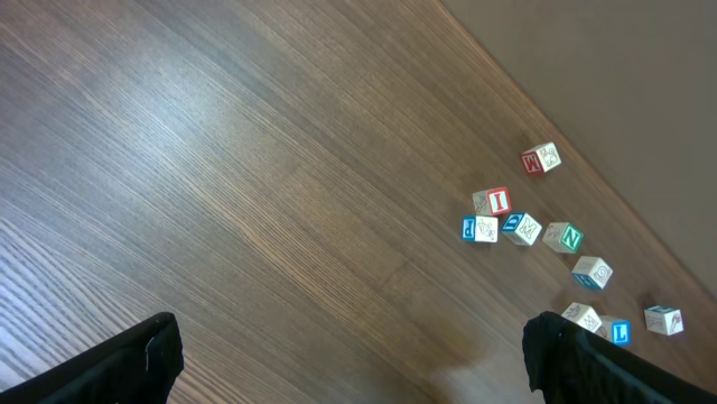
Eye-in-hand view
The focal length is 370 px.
> How much more must the gripper move forward for its fingers to be level with the top cube at (541, 158) (cm)?
36.7 centimetres
> How much more must the gripper move forward for its fingers to be level with the green-faced cube at (564, 236) (cm)?
32.5 centimetres
> If you want to line up with the top cube at (541, 158), is it a left or a right move?
right
> What's the lateral misalignment of the green-faced cube at (564, 236) relative to the jaws (cm)?
right by 26.1 centimetres
